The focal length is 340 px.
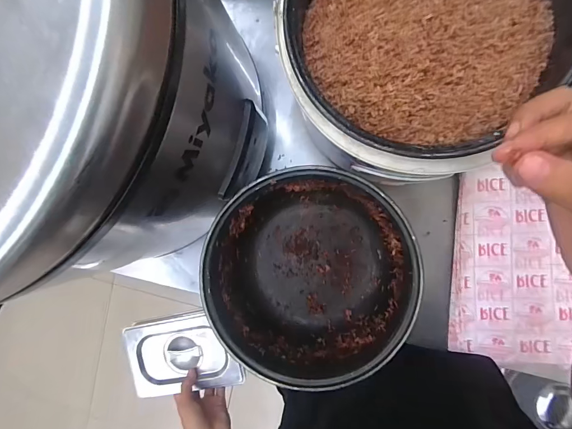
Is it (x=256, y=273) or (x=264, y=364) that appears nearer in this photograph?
(x=264, y=364)

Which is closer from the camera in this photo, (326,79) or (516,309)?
(326,79)

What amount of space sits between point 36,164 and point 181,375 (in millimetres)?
449

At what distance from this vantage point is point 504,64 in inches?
11.57

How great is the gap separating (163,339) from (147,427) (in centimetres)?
181.9

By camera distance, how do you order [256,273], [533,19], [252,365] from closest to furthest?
[533,19], [252,365], [256,273]

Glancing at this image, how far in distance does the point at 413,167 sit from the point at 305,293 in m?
0.267

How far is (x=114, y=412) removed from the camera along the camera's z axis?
1785 millimetres

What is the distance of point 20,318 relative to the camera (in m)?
1.430

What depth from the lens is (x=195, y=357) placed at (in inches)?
20.72

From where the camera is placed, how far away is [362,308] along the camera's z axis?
0.472 metres

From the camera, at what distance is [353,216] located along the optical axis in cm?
48.3

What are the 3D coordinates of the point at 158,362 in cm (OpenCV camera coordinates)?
(-19.8, 23.1, 52.9)

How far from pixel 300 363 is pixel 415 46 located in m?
0.353

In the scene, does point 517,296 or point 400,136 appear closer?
point 400,136

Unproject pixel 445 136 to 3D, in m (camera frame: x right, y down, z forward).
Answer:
(0.144, -0.070, 0.307)

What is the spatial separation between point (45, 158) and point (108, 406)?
2018 mm

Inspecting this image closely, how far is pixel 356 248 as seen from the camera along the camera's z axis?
1.590 feet

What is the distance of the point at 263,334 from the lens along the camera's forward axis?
0.434 m

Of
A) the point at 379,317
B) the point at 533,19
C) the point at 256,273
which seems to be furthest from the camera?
the point at 256,273

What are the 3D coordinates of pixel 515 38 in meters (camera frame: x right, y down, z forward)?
(0.198, -0.152, 0.294)

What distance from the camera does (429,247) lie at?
47.4cm

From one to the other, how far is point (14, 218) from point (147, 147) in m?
0.075
